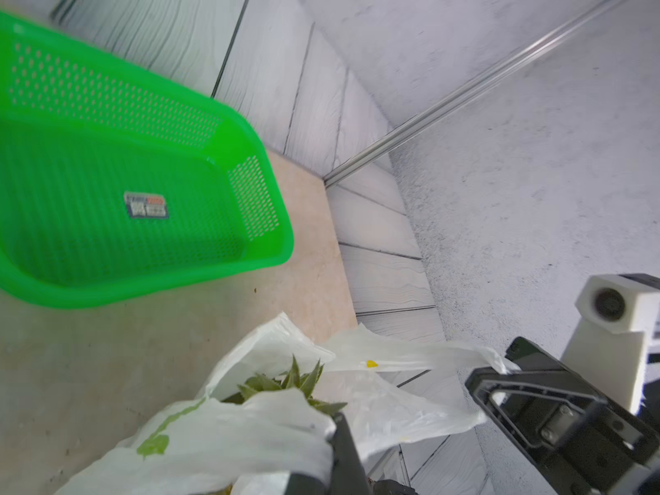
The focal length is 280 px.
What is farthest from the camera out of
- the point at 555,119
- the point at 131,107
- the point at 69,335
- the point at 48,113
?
the point at 555,119

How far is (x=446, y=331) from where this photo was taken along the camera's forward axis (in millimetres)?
726

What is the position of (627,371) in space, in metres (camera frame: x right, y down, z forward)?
(0.202, 0.079, 0.192)

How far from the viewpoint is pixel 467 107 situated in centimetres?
75.5

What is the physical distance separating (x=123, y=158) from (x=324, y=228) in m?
0.504

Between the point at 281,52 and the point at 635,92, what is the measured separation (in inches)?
27.31

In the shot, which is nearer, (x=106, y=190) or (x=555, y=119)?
(x=106, y=190)

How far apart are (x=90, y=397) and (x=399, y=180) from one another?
2.620 feet

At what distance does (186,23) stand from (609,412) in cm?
64.6

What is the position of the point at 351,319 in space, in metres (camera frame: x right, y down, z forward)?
(0.058, 0.191, 0.762)

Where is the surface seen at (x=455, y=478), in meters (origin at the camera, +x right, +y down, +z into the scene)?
(0.307, 0.531, 0.665)

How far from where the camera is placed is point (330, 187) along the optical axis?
3.026ft

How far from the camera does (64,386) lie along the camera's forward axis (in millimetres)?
255

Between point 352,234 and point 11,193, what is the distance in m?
0.722

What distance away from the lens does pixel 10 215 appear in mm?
265

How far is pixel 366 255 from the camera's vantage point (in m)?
0.845

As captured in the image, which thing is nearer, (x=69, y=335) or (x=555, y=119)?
(x=69, y=335)

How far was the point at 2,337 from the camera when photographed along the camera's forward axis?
0.770 ft

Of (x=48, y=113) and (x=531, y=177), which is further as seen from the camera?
(x=531, y=177)

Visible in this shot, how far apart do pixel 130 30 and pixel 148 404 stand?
499mm

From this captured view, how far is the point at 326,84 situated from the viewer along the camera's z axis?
2.053 feet

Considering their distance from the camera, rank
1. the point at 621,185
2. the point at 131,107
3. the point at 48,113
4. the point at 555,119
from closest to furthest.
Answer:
the point at 48,113 < the point at 131,107 < the point at 621,185 < the point at 555,119

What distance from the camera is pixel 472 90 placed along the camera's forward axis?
0.724 meters
